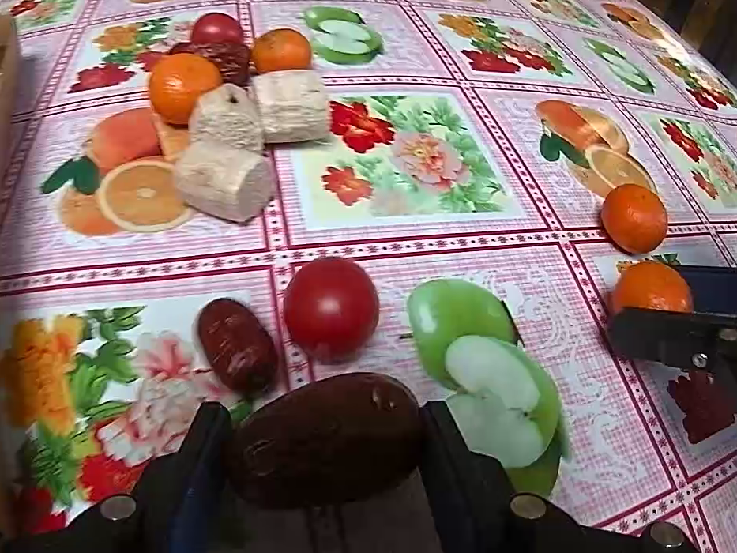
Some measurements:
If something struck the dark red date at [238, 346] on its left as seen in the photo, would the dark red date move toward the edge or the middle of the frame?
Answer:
The middle
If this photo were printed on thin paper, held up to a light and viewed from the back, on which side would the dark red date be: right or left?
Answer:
Right
